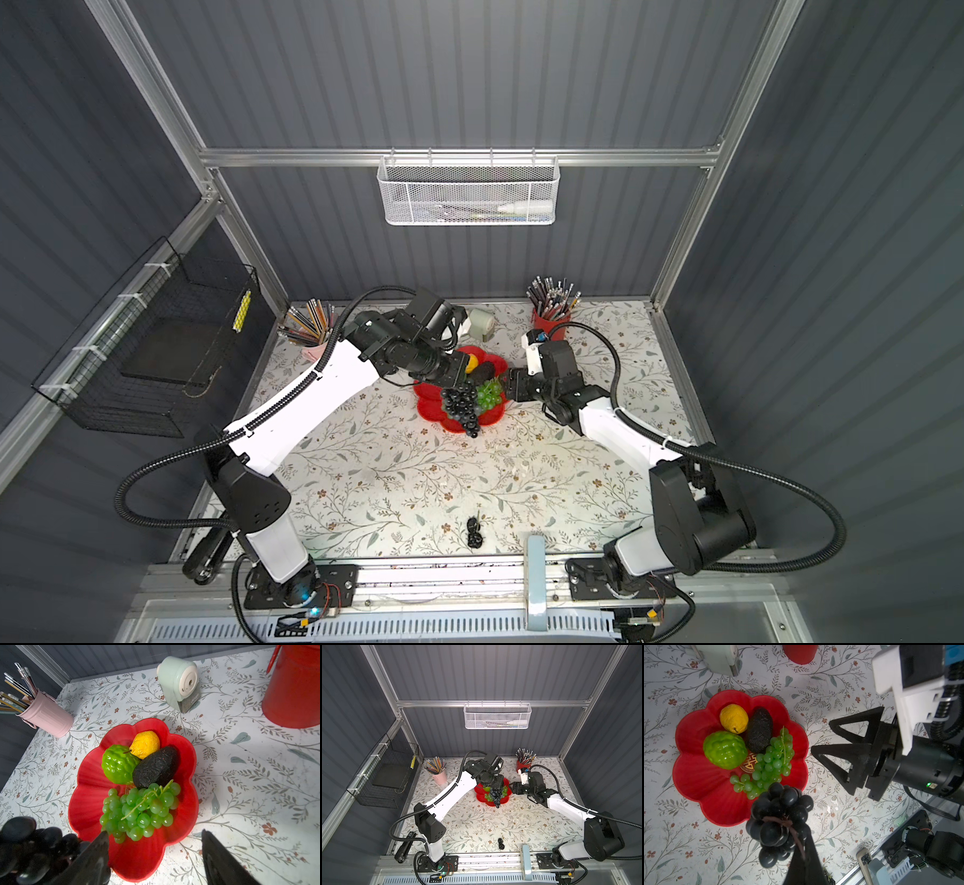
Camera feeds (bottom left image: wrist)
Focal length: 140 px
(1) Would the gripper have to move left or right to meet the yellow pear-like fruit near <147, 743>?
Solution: left
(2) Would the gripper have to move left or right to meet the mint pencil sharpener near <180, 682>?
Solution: right
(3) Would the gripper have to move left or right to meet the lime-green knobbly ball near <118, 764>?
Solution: left
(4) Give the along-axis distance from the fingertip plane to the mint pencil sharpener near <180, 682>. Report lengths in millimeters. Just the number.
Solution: 204
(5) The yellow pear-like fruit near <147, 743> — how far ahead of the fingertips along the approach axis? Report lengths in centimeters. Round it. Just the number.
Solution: 16
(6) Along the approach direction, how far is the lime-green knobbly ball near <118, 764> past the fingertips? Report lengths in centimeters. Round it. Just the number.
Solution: 15
